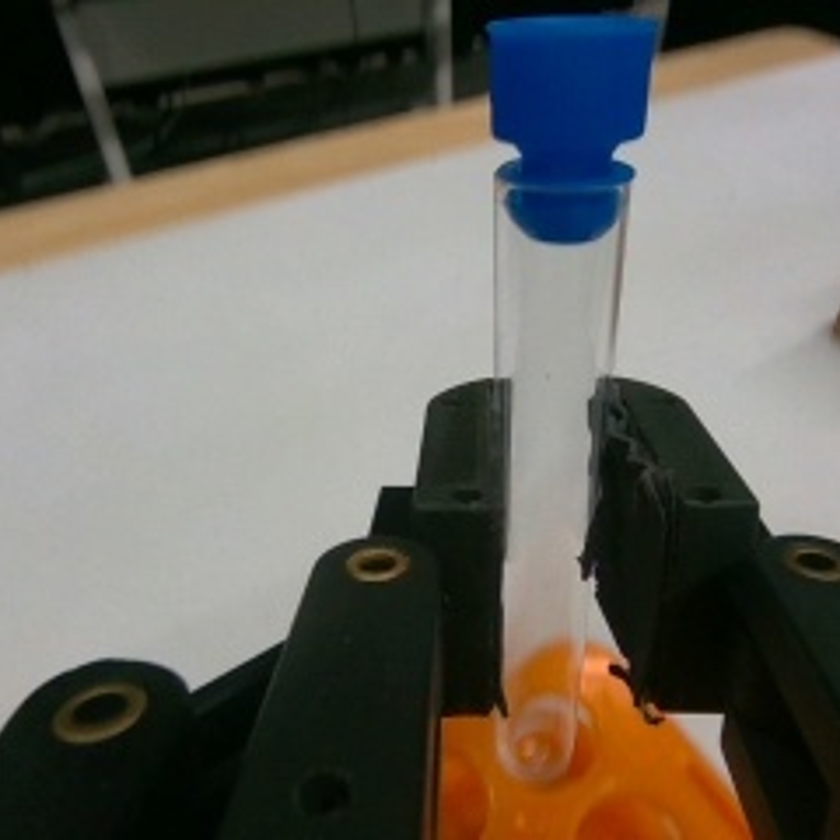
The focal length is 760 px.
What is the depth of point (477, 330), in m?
0.29
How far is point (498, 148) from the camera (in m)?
0.41
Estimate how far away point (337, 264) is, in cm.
32.8
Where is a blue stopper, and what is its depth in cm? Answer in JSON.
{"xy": [572, 110], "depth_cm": 6.2}
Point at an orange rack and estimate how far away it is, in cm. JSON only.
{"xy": [579, 771], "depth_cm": 12.7}
